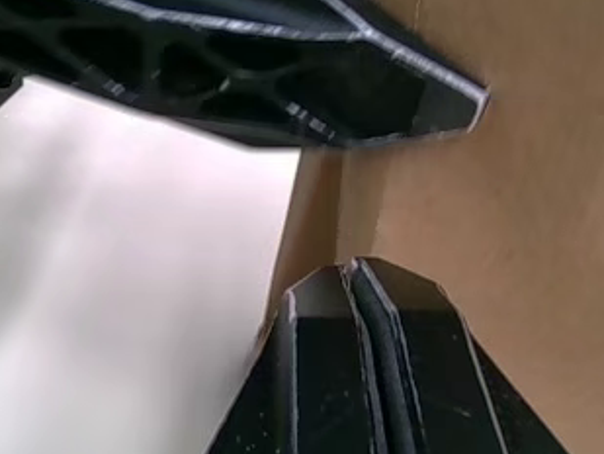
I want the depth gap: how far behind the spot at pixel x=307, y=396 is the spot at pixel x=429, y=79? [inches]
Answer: 1.1
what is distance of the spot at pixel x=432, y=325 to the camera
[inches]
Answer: 3.0
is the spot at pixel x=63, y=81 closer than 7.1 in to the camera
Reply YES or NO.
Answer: YES
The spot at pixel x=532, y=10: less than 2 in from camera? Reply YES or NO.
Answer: NO
